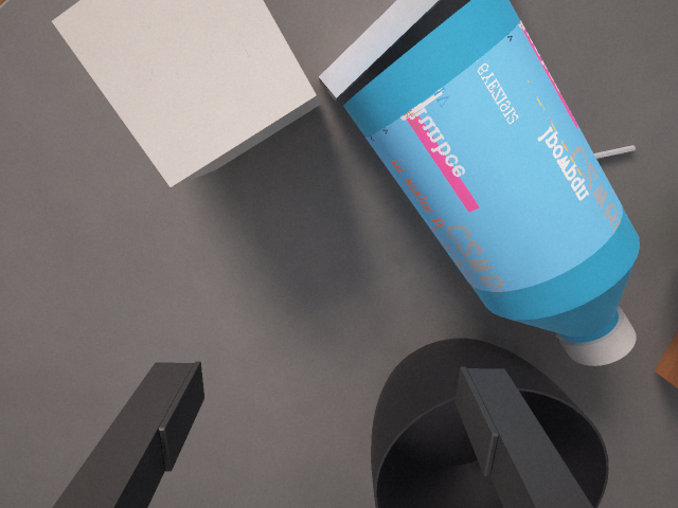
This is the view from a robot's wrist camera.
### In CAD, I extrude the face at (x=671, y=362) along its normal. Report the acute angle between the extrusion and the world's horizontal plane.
about 0°

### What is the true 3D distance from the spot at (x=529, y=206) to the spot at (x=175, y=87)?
about 0.124 meters

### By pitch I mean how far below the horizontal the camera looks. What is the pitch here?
about 73°

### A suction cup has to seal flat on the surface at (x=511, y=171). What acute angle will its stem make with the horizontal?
about 85°

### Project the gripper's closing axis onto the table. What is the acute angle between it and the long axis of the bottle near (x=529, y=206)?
about 51°

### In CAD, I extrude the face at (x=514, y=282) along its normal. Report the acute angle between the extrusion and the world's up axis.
about 39°

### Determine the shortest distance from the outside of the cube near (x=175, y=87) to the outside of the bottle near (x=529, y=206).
about 0.010 meters

